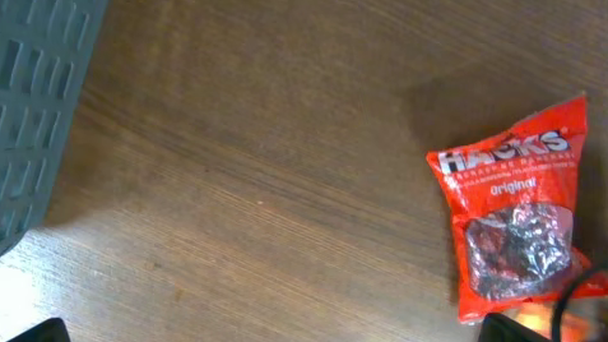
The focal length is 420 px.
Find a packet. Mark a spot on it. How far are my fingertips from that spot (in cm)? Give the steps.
Where the fingertips would meet: at (273, 339), depth ≈ 9.5 cm
Packet: at (507, 176), depth ≈ 31.2 cm
Ahead = object depth − fingertip depth = 31.2 − 9.5 = 21.7 cm
Right of the fingertips ≈ 17.6 cm
Down from the fingertips ≈ -4.6 cm
Straight-line distance = √(ahead² + right² + down²) = √(21.7² + 17.6² + (-4.6)²) = 28.3 cm
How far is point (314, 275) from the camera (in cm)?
35.4
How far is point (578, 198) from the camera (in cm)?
33.8
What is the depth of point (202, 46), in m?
0.341
